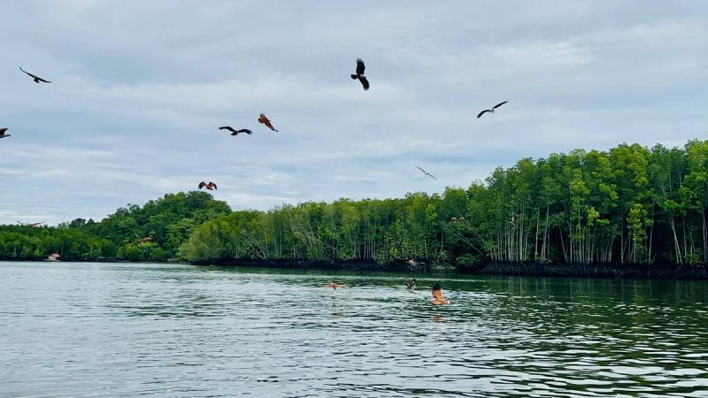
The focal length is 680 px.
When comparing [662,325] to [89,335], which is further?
[662,325]

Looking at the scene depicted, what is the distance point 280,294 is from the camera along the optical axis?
52.1 meters

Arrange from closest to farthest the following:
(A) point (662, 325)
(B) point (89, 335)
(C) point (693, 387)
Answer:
(C) point (693, 387), (B) point (89, 335), (A) point (662, 325)

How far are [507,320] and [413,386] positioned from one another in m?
17.3

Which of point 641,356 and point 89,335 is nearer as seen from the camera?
point 641,356

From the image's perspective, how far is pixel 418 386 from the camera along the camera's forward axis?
16969 mm

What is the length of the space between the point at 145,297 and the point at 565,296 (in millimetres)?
31645

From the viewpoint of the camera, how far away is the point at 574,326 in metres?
30.4

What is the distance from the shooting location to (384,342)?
24.6 meters

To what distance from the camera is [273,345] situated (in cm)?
2391

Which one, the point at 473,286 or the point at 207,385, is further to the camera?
the point at 473,286

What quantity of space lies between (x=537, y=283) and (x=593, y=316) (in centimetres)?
4240

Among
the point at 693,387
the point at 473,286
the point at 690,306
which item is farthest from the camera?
the point at 473,286

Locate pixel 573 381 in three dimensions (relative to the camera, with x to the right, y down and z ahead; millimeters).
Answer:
(5658, 4721, 17500)

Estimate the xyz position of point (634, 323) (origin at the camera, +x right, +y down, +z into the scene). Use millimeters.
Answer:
(13218, 5868, 31969)

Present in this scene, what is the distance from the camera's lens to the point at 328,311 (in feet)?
123

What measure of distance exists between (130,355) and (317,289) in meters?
39.8

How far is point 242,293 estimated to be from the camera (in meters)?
54.2

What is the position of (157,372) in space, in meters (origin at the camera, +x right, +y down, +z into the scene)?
(-5.37, 4.74, 18.47)

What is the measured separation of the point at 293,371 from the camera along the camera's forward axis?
19.0 m

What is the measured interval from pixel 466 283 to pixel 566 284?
35.9ft

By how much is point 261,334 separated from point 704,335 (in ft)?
57.5

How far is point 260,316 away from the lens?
34469 mm
